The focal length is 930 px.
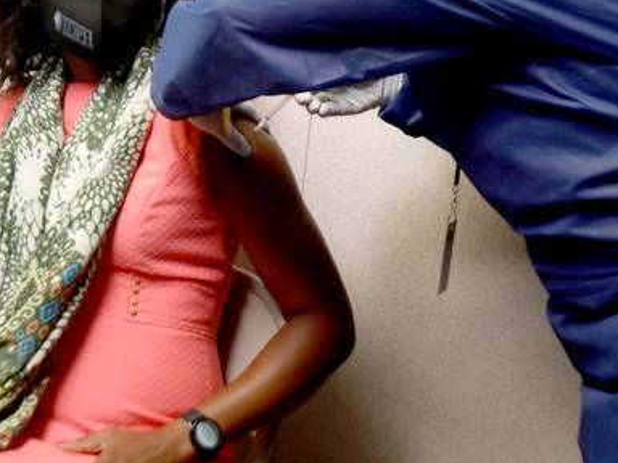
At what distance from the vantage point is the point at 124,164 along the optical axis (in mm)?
1128

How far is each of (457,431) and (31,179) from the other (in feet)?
2.47

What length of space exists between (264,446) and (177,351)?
0.16 m

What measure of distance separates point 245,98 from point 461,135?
211 millimetres

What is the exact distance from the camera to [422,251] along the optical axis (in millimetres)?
1444

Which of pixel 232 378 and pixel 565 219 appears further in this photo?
pixel 232 378

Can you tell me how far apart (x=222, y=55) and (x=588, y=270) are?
373 mm

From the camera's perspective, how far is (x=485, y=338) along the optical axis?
1.42m

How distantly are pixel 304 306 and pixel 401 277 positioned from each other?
0.34 metres

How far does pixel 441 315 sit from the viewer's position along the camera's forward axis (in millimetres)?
1446

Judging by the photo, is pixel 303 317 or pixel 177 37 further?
pixel 303 317

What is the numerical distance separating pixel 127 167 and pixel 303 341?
0.99 feet

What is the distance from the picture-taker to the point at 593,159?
799 millimetres

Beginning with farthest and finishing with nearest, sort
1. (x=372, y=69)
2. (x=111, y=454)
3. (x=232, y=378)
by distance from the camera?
(x=232, y=378)
(x=111, y=454)
(x=372, y=69)

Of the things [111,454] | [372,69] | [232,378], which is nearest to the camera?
[372,69]

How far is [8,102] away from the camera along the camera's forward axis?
52.7 inches

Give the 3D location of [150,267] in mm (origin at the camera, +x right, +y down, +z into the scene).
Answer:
(-194, 44, 1138)

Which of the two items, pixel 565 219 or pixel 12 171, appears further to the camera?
pixel 12 171

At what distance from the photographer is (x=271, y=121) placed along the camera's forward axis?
4.99 ft

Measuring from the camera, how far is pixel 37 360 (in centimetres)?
109

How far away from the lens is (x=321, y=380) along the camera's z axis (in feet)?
3.87

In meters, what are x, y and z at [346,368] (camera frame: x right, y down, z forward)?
(0.06, 0.22, 1.55)

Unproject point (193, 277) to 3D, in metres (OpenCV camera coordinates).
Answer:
(-0.14, 0.06, 1.16)
